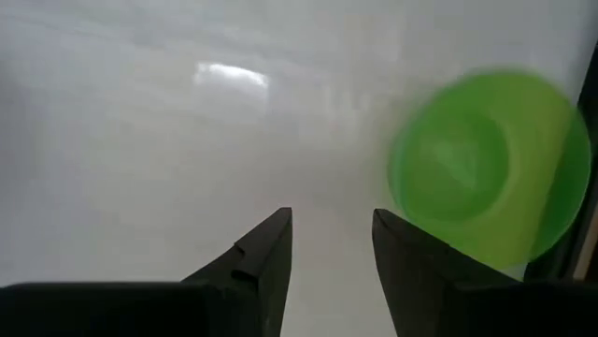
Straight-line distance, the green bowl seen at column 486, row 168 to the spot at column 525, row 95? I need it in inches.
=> 2.4
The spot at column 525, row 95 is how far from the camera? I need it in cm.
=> 22.2
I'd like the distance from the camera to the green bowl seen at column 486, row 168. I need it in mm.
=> 228
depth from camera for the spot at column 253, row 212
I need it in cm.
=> 22.6
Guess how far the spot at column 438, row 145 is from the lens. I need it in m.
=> 0.225
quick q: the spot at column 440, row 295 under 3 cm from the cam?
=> no
